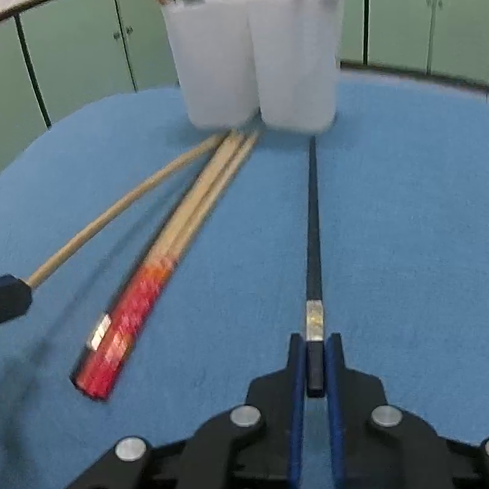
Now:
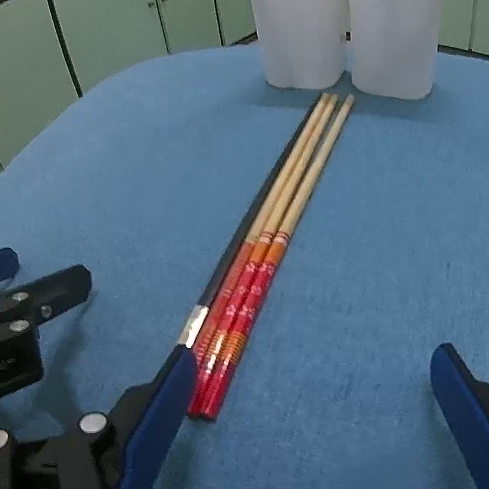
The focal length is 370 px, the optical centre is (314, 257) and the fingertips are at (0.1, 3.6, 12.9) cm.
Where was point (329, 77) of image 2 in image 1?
[243, 114]
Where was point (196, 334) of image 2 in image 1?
[102, 336]
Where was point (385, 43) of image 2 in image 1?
[288, 84]
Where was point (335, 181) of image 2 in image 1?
[230, 210]
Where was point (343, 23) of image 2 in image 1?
[251, 68]
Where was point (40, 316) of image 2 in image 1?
out of view
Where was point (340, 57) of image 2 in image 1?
[253, 96]
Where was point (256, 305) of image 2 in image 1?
[144, 315]
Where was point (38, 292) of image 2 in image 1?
out of view
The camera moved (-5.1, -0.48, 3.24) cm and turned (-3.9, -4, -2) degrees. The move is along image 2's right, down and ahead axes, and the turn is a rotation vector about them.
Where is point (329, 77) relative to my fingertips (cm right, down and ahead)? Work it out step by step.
In image 1: (243, 114)
Lens distortion: too large to triangulate
Depth by eye: about 27.8 cm
Right of the camera: about 1.3 cm
Down from the camera: about -14.8 cm
Offset = (right, down, depth) - fingertips = (1.3, -14.8, 27.8) - (0.1, 3.6, 12.9) = (1.2, -18.4, 14.9) cm
Between the fingers? no
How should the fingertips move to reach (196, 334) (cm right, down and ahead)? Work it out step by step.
In image 1: (102, 336)
Lens distortion: too large to triangulate
Depth by eye: about 13.8 cm
Right of the camera: about -4.6 cm
Down from the camera: about 3.0 cm
Offset = (right, down, depth) - fingertips = (-4.6, 3.0, 13.8) - (0.1, 3.6, 12.9) = (-4.7, -0.6, 0.9) cm
Between the fingers? maybe
